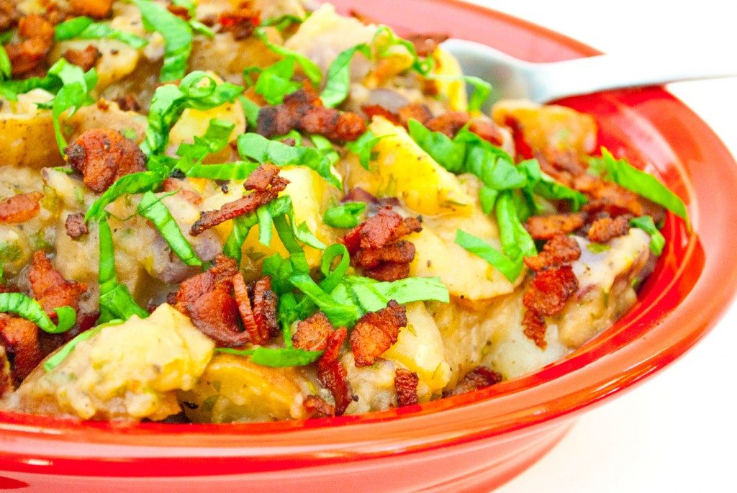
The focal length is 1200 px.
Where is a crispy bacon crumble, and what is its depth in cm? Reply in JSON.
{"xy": [376, 333], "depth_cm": 26.6}
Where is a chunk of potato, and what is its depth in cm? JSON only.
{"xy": [123, 371], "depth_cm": 24.8}
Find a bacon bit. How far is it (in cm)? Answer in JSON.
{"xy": [309, 119], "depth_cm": 31.0}
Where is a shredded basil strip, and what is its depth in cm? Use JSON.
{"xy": [276, 356], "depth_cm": 25.9}
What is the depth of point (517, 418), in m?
0.247
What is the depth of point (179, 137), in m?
0.300
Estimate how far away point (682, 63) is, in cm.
35.4
